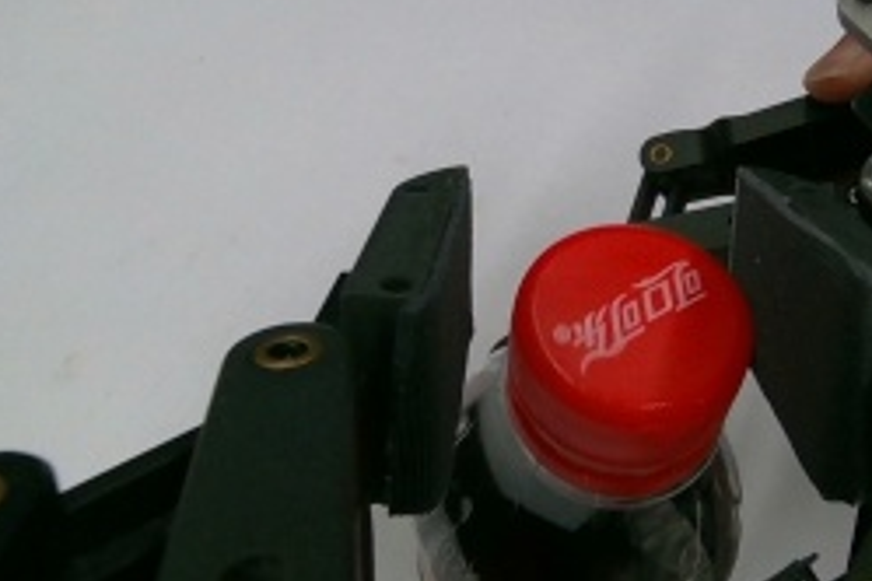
If you scatter-plot the objects' pixel coordinates on matplotlib's default y-up axes without inverting them, which of the bottle @ column 579, row 537 or the red cap @ column 628, row 337 is plotted higher? Answer: the bottle
If the photo were rotated 90 degrees clockwise, which would be further right: the red cap @ column 628, row 337 or the bottle @ column 579, row 537? Answer: the red cap
Which way should the bottle @ column 579, row 537 be pushed to move it toward the nearest side edge of the photo, right or left? Answer: right
If the red cap @ column 628, row 337 were slid sideways to the farther side edge of the photo, which edge would it reach, right or left? Answer: left
